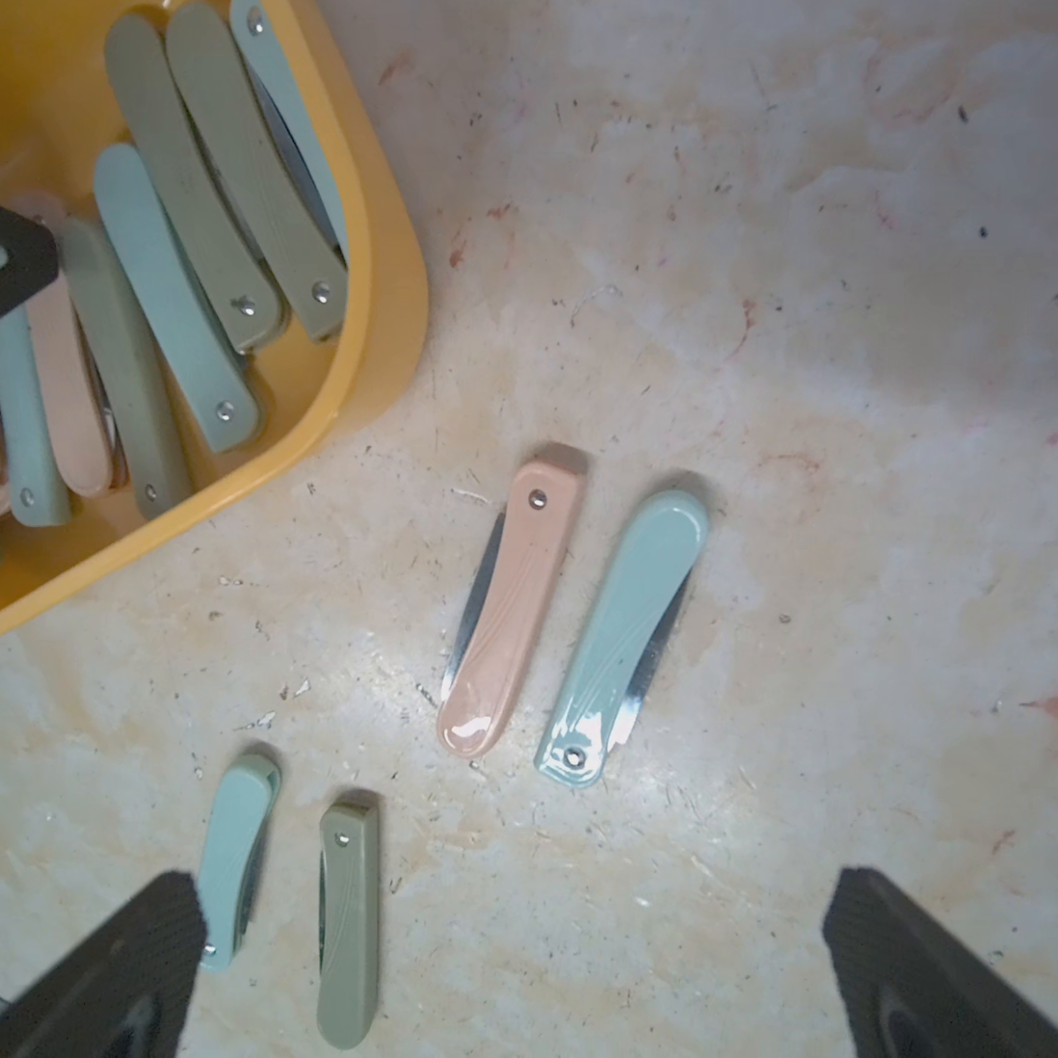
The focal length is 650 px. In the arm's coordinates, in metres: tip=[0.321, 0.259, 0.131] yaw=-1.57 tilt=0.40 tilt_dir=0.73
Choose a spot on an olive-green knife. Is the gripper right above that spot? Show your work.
Olive-green knife: pixel (347, 912)
Spot straight below the gripper: (621, 626)
Offset right in the image: about -0.100 m
Offset up in the image: about -0.116 m
Image right, in the arm's axes = (cos(yaw), sin(yaw)) = (cos(-1.57), sin(-1.57)) = (0.001, -1.000)
Image up, in the arm's axes = (-sin(yaw), cos(yaw)) = (1.000, 0.001)
Move = offset right * image right + offset up * image up = -0.100 * (0.001, -1.000) + (-0.116) * (1.000, 0.001) = (-0.116, 0.100) m
New position = tip + move = (0.321, 0.259) + (-0.116, 0.100) = (0.205, 0.359) m
Distance to move = sqrt((-0.116)^2 + 0.100^2) = 0.153 m
Lined up (within 0.02 m)? 0.153 >= 0.02, so no
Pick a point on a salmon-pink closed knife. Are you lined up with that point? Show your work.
Salmon-pink closed knife: pixel (511, 603)
Spot straight below the gripper: (621, 626)
Offset right in the image: about -0.035 m
Offset up in the image: about 0.004 m
Image right, in the arm's axes = (cos(yaw), sin(yaw)) = (cos(-1.57), sin(-1.57)) = (0.001, -1.000)
Image up, in the arm's axes = (-sin(yaw), cos(yaw)) = (1.000, 0.001)
Move = offset right * image right + offset up * image up = -0.035 * (0.001, -1.000) + 0.004 * (1.000, 0.001) = (0.004, 0.035) m
New position = tip + move = (0.321, 0.259) + (0.004, 0.035) = (0.325, 0.294) m
Distance to move = sqrt(0.004^2 + 0.035^2) = 0.035 m
Lined up (within 0.02 m)? 0.035 >= 0.02, so no
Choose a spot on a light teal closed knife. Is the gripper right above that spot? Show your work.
Light teal closed knife: pixel (626, 632)
Spot straight below the gripper: (621, 626)
Offset right in the image: about 0.002 m
Offset up in the image: about -0.001 m
Image right, in the arm's axes = (cos(yaw), sin(yaw)) = (cos(-1.57), sin(-1.57)) = (0.001, -1.000)
Image up, in the arm's axes = (-sin(yaw), cos(yaw)) = (1.000, 0.001)
Move = offset right * image right + offset up * image up = 0.002 * (0.001, -1.000) + (-0.001) * (1.000, 0.001) = (-0.001, -0.002) m
New position = tip + move = (0.321, 0.259) + (-0.001, -0.002) = (0.320, 0.257) m
Distance to move = sqrt((-0.001)^2 + (-0.002)^2) = 0.002 m
Lined up (within 0.02 m)? 0.002 < 0.02, so yes
